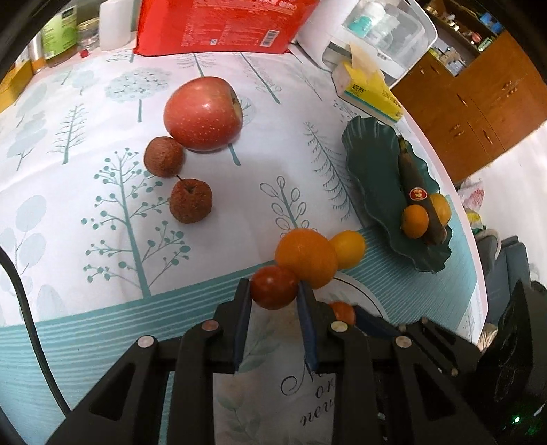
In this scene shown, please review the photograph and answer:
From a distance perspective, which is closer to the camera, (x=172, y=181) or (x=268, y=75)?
(x=172, y=181)

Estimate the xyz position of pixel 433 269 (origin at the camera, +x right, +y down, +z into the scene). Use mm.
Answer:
(196, 54, 204)

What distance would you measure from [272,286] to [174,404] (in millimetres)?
79

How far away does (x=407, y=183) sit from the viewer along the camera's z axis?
25.1cm

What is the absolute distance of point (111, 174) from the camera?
5.33 inches

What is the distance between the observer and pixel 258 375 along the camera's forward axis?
4.82 inches

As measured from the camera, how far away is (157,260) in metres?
0.129

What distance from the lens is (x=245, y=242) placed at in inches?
6.25

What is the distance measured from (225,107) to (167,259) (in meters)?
0.114

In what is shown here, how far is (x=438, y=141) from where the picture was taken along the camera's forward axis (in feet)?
4.198

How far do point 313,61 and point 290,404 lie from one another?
1.833 feet

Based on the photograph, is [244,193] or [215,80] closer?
[215,80]

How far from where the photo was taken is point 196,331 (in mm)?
71

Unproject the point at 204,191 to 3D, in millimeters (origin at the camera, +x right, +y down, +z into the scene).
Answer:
(-46, -21, 136)

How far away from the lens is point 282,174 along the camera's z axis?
0.198 meters

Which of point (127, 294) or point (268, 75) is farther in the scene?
point (268, 75)

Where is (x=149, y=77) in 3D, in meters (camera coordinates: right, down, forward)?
(-0.153, -0.183, 0.189)

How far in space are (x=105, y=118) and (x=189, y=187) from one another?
14.6cm

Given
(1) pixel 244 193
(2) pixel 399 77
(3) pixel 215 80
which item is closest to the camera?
(3) pixel 215 80

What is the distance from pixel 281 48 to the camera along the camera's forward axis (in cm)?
31.0

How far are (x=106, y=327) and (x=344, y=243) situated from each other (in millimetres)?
186

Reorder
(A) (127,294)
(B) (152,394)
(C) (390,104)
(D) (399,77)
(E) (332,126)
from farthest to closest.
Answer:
1. (D) (399,77)
2. (C) (390,104)
3. (E) (332,126)
4. (A) (127,294)
5. (B) (152,394)
